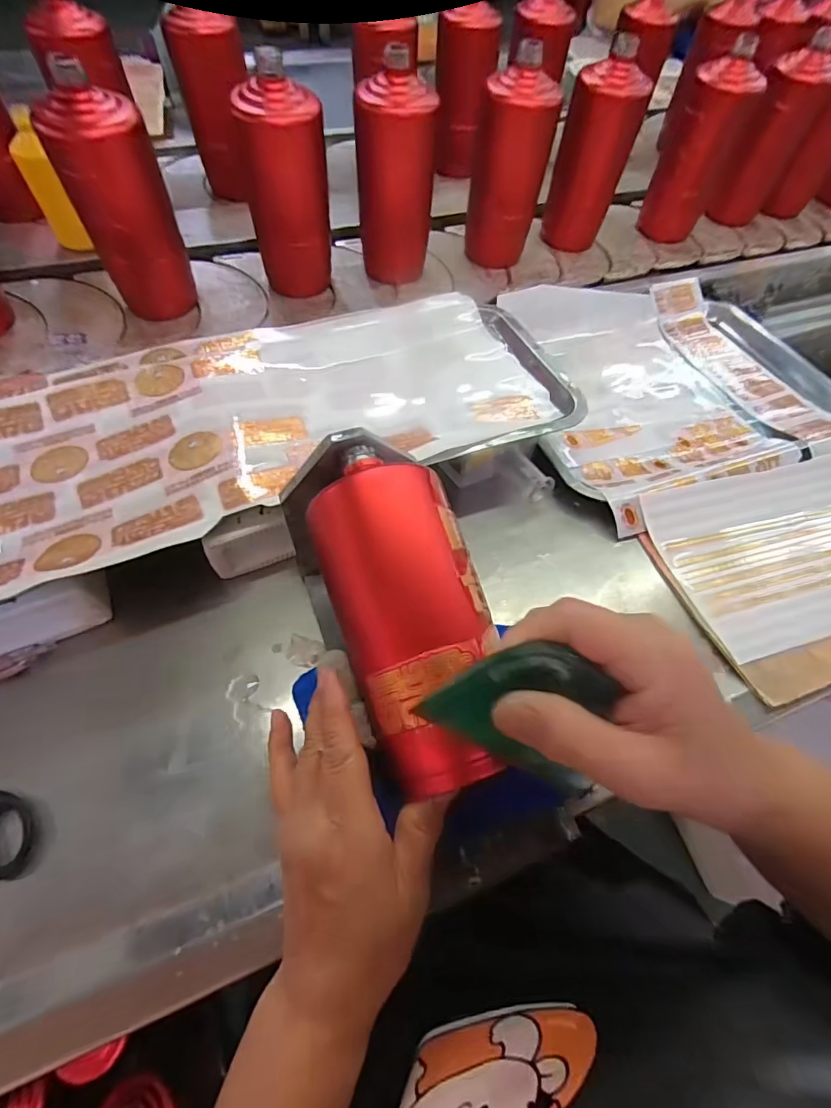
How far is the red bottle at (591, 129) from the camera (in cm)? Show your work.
Edge pixels: (630, 32), (558, 250)
Physical span ≈ 28.1 cm
Span in pixels = √((630 - 558)² + (250 - 32)²) = 230 px
Focal length ≈ 480 px
Distance = focal length × physical span / span in pixels = 480 × 28.1 / 230 = 58.6 cm
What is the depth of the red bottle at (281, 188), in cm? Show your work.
Edge pixels: (265, 46), (310, 298)
Physical span ≈ 26.5 cm
Span in pixels = √((310 - 265)² + (298 - 46)²) = 256 px
Distance = focal length × physical span / span in pixels = 480 × 26.5 / 256 = 49.7 cm
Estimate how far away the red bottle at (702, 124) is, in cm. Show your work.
Edge pixels: (754, 32), (649, 239)
Physical span ≈ 29.9 cm
Span in pixels = √((754 - 649)² + (239 - 32)²) = 232 px
Distance = focal length × physical span / span in pixels = 480 × 29.9 / 232 = 61.9 cm
